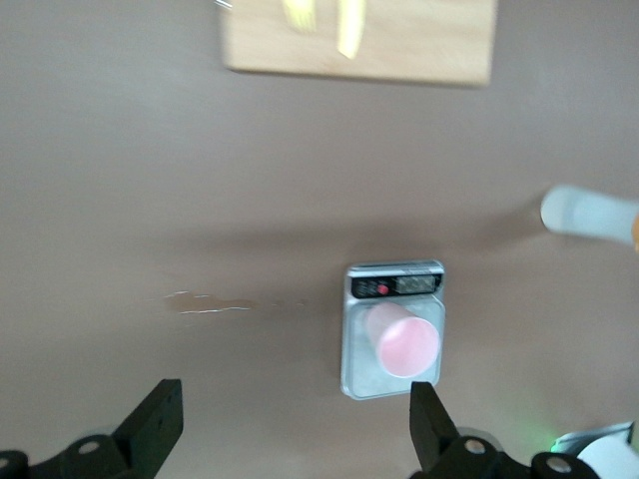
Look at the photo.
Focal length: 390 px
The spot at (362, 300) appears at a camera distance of 53.3 cm.
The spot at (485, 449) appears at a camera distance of 10.2 cm.
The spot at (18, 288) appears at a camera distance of 44.0 cm.
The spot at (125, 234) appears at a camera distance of 45.4 cm.
